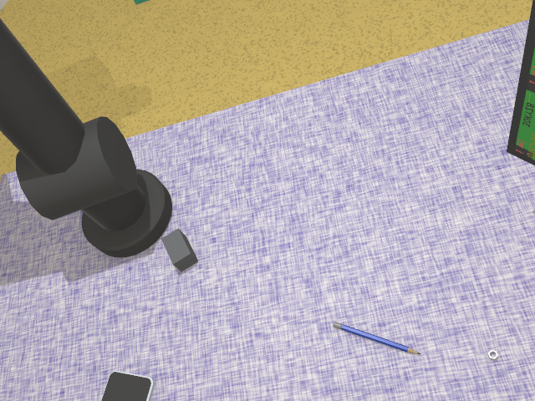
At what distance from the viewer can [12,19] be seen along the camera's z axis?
2.910 meters

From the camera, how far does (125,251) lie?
0.818 metres

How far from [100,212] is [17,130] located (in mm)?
178

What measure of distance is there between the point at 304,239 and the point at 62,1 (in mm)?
2628

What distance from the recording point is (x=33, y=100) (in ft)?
2.047

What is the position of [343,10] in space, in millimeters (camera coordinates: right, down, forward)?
(319, -792, 2259)

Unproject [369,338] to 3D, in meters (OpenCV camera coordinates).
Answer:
(0.126, 0.172, 0.675)

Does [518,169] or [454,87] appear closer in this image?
[518,169]

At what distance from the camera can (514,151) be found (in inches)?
23.96

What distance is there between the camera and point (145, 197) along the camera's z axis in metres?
0.840

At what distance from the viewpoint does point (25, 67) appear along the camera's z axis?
611mm

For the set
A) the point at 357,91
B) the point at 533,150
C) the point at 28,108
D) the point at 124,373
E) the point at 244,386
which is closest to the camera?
the point at 533,150

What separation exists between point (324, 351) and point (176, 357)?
204mm

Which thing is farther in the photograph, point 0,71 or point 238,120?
point 238,120

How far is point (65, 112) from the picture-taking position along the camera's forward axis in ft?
2.193

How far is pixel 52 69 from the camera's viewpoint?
2610 mm

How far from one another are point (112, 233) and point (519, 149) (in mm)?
572

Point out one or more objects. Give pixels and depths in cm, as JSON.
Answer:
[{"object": "block", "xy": [179, 250], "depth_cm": 78.4}]
